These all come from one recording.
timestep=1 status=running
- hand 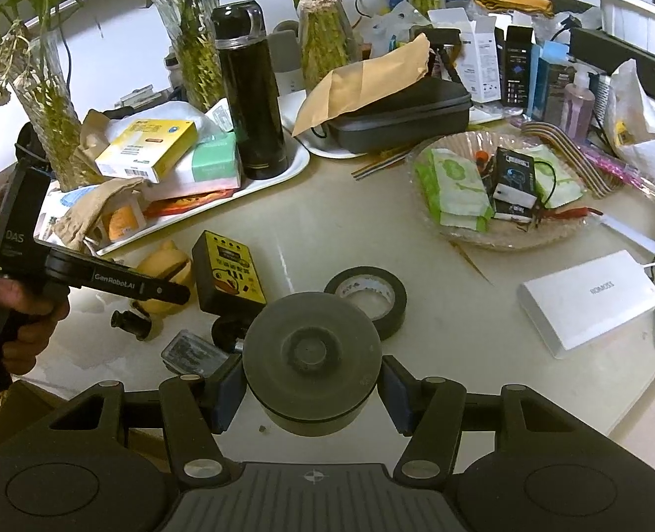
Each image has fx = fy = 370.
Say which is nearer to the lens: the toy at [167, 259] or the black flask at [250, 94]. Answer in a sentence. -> That's the toy.
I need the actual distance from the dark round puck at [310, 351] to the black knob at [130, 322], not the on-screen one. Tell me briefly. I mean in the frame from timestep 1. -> Estimated: 255 mm.
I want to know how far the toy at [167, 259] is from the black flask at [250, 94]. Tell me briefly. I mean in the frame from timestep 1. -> Around 228 mm, point to point.
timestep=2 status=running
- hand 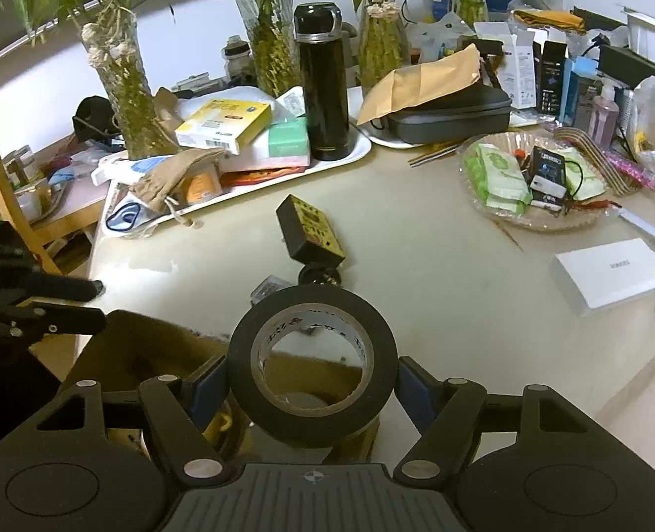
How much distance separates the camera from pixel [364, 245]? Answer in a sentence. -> The camera is 422 mm from pixel [364, 245].
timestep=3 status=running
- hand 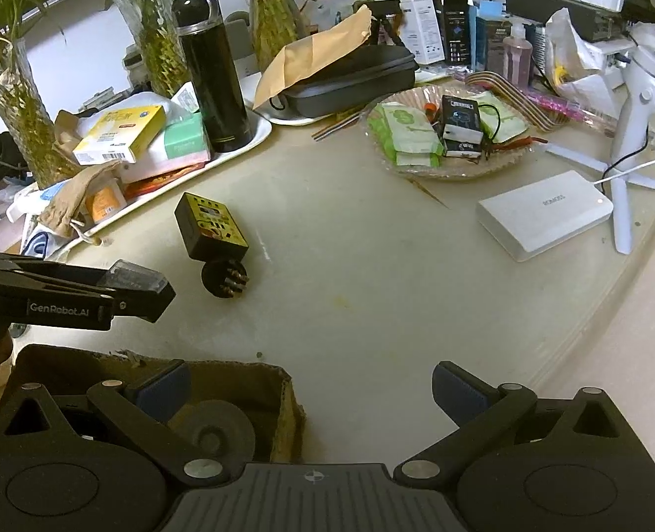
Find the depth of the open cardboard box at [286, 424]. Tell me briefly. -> 185 mm from the camera.
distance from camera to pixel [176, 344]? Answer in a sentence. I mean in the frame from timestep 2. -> It's about 283 mm away.
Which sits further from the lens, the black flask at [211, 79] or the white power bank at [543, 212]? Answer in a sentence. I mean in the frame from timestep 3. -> The black flask lies farther out.
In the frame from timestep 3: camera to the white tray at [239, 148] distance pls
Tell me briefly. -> Close to 517 mm.
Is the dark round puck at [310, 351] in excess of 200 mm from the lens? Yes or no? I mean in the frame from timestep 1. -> no
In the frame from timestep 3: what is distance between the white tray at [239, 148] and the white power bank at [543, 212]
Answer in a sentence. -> It comes to 413 mm.
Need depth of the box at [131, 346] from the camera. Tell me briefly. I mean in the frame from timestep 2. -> 301 mm, roughly.
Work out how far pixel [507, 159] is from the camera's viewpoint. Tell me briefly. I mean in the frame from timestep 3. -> Somewhere near 390 mm.
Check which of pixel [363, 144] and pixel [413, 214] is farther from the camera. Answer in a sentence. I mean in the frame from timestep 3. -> Pixel [363, 144] is more distant.
